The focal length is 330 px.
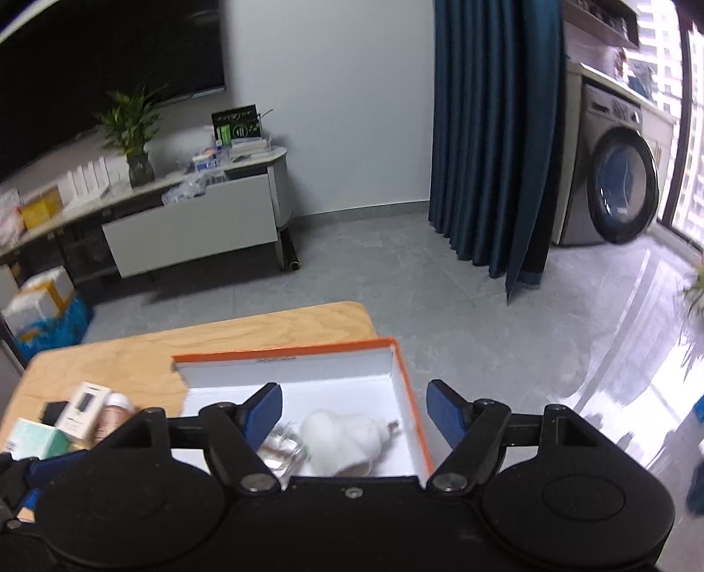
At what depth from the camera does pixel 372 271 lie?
4.043ft

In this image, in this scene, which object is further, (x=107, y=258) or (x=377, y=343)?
(x=107, y=258)

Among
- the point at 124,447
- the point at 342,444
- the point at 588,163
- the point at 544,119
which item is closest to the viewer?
the point at 124,447

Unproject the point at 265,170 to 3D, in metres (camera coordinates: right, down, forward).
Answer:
(-0.298, -0.466, 1.014)

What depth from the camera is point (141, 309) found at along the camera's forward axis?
1108 millimetres

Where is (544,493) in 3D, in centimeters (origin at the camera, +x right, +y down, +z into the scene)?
(3.6, 3.5, 4.7)

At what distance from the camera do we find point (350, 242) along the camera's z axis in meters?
1.435

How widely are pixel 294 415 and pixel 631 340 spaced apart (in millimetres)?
1192

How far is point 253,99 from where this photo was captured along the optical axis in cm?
112.7

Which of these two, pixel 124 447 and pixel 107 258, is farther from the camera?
pixel 107 258

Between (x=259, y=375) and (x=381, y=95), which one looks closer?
(x=259, y=375)

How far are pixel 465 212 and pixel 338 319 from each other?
956 mm

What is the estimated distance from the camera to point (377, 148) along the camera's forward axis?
1.395 meters

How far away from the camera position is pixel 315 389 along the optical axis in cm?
31.8

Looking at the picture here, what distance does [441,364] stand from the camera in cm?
85.2

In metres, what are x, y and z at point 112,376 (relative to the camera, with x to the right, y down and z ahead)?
(-0.313, 0.089, 0.334)

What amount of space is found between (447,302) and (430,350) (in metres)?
0.235

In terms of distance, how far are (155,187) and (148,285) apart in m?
0.482

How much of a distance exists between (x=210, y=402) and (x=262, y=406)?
23.7 cm

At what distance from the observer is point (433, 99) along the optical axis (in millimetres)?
1267

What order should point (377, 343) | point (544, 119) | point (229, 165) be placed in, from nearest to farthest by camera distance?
point (377, 343) → point (544, 119) → point (229, 165)

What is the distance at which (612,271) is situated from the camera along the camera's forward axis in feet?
3.941

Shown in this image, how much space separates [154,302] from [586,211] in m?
1.987
